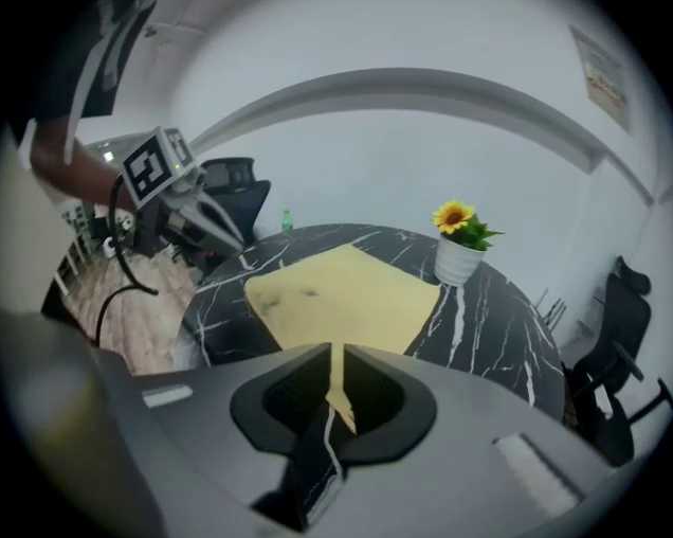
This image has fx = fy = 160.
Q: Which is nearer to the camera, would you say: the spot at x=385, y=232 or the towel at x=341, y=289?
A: The towel at x=341, y=289 is closest.
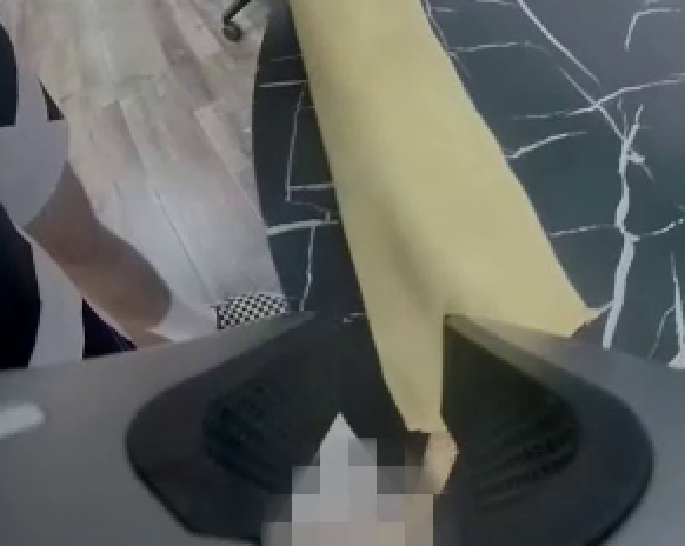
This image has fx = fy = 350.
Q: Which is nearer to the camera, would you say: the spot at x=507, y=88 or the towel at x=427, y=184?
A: The towel at x=427, y=184 is closest.
